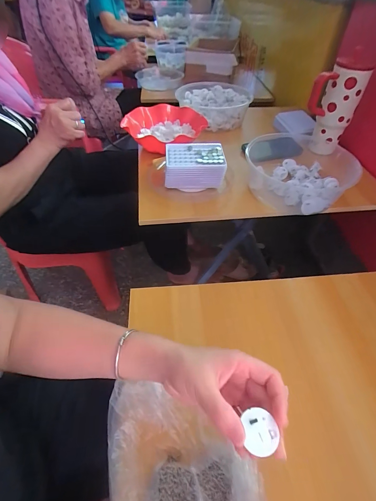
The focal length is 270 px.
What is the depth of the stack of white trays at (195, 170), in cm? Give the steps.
Opposite edges: (165, 167), (227, 167)
Physical size ≈ 14.0 cm
Apparent size = 227 − 165 = 62 px
Distance = focal length × physical size / apparent size = 270 × 14.0 / 62 = 61.0 cm
